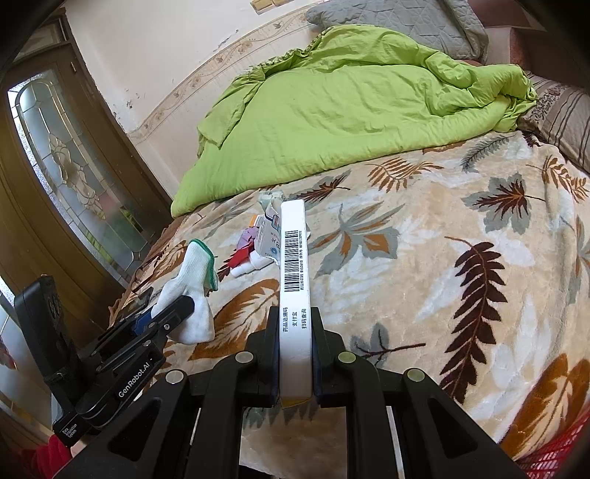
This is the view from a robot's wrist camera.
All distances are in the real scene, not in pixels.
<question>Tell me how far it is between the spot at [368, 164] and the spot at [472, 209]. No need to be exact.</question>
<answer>Measured point to point, the spot at [368, 164] and the spot at [472, 209] are 275 millimeters apart.</answer>
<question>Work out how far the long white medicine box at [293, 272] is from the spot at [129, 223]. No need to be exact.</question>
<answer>Going straight from the long white medicine box at [293, 272] to the spot at [129, 223] covers 1176 millimeters.</answer>
